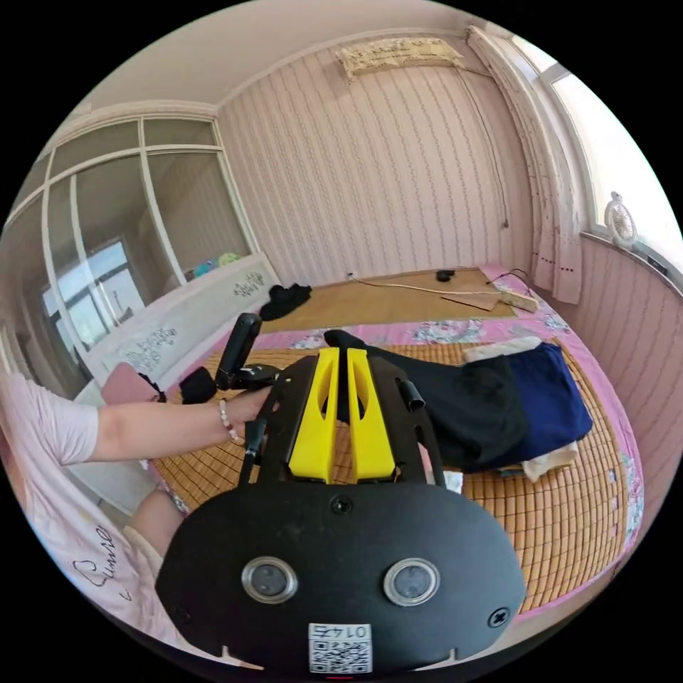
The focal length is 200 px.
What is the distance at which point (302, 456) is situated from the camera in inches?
2.42

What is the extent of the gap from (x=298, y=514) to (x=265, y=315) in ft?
5.05

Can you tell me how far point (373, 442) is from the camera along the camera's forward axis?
2.59 inches

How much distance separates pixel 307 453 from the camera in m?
0.06

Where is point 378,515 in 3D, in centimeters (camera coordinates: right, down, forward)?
(0.9, 4.4, 4.1)

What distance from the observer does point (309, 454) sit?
6.2 centimetres

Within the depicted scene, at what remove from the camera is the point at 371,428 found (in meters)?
0.07

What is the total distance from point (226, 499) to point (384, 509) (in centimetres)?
4.5

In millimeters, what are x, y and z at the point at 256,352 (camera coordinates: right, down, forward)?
(-508, 28, 1093)

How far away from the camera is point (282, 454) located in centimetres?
6.1

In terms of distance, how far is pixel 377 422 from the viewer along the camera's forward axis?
0.237 ft

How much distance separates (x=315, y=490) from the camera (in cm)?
4.7

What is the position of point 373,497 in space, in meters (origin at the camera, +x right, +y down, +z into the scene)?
(0.008, 0.041, 0.045)

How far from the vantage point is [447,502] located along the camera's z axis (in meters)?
0.04
